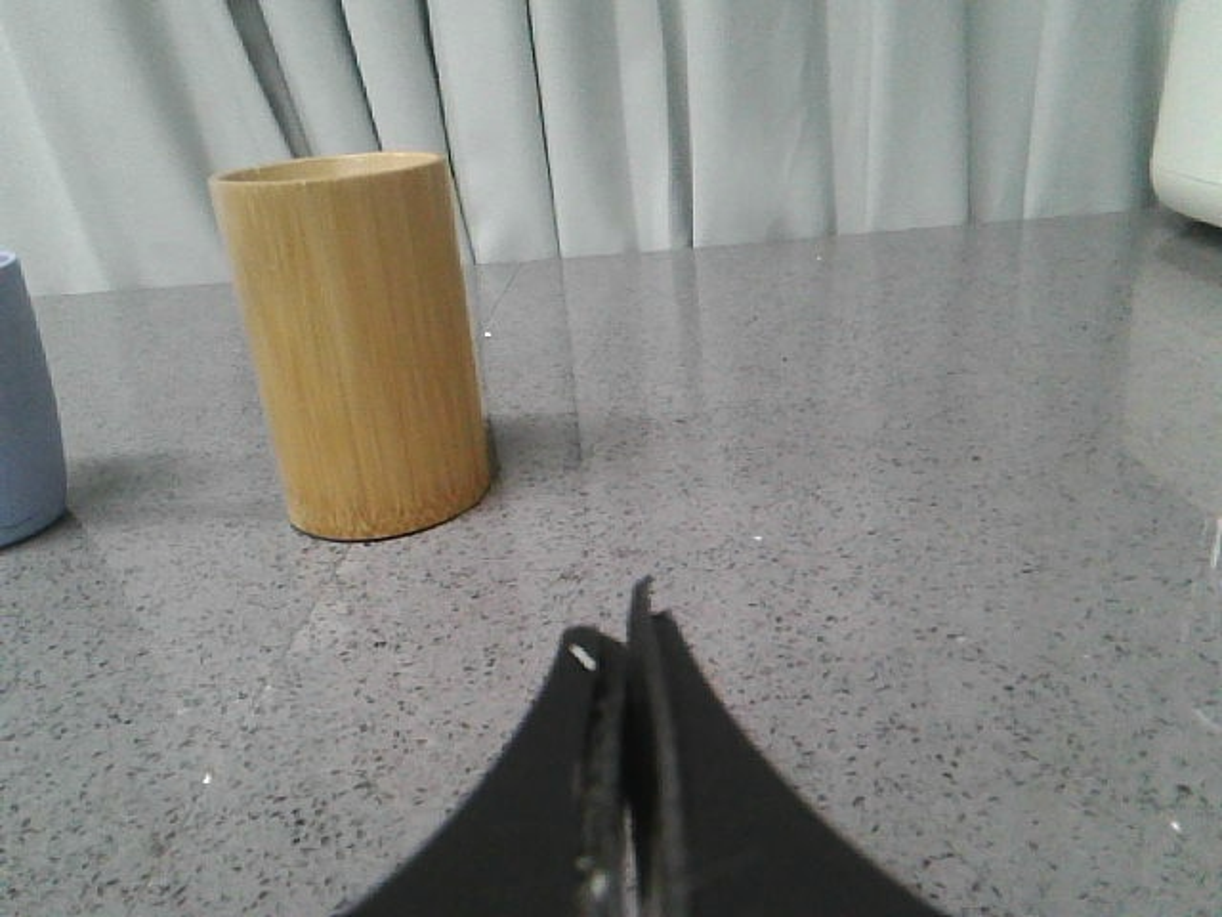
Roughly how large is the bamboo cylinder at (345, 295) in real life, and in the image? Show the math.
Real span ≈ 14.9 cm
Opposite edges: (326, 157), (380, 537)
Span in pixels = √((380 − 326)² + (537 − 157)²) = 384 px
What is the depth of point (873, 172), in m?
0.721
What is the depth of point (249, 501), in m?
0.393
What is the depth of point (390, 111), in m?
0.727
